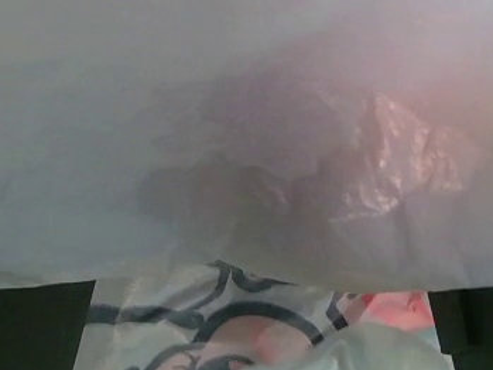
From the fingertips, the distance to the crinkly translucent plastic bag located at 253,79 comes to 2.1 in.
